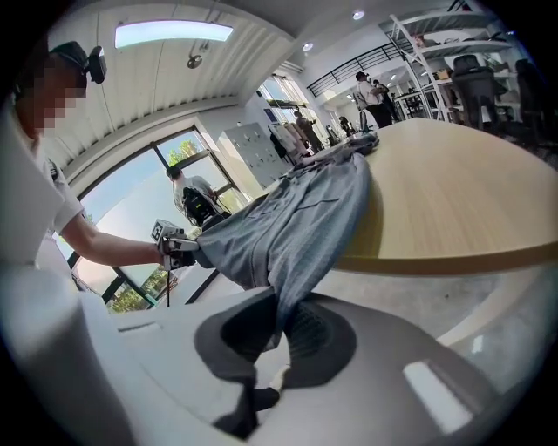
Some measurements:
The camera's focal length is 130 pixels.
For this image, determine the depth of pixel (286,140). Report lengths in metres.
3.0
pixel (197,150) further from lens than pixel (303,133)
No
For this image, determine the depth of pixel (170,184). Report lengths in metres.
1.9
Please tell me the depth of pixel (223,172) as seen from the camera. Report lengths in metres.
2.5
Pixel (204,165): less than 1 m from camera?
No
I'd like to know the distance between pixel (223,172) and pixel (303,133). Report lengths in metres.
2.5
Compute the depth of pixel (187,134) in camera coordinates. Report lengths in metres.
2.1
